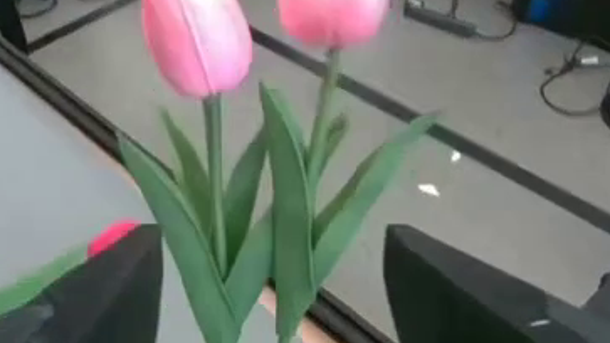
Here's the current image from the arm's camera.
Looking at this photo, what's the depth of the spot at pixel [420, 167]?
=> 1.72 metres
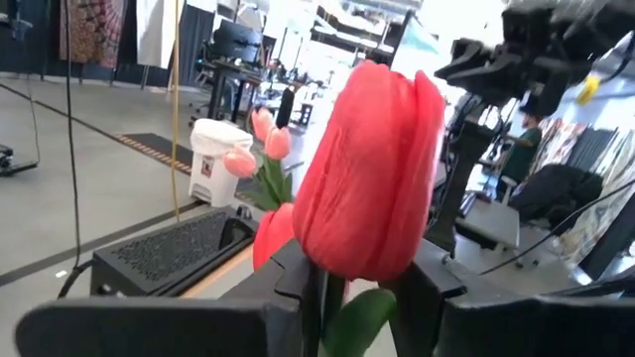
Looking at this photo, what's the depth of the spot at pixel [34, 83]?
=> 4.08 metres
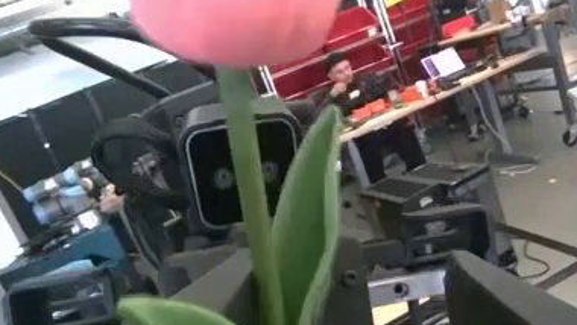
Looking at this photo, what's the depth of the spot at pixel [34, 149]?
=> 4.34 metres
